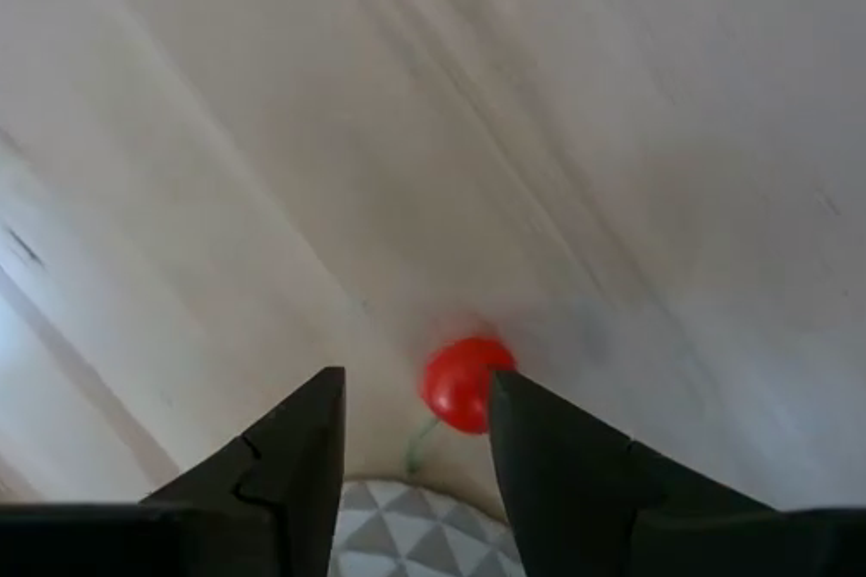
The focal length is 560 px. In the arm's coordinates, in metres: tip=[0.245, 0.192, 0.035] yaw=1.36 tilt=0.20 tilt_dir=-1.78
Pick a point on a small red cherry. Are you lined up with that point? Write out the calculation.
Small red cherry: at (467, 381)
Going straight down, the gripper lands at: (446, 319)
Error right in the image ≈ 0.006 m
Error up in the image ≈ -0.011 m
Image right, in the arm's axes = (cos(yaw), sin(yaw)) = (cos(1.36), sin(1.36)) = (0.209, 0.978)
Image up, in the arm's axes = (-sin(yaw), cos(yaw)) = (-0.978, 0.209)
Move = error right · image right + error up · image up = 0.006 · (0.209, 0.978) + (-0.011) · (-0.978, 0.209) = (0.012, 0.004) m
New position = tip + move = (0.245, 0.192) + (0.012, 0.004) = (0.257, 0.196) m
Distance to move = √(0.012² + 0.004²) = 0.013 m
Lined up (within 0.02 m)? 0.013 < 0.02, so yes
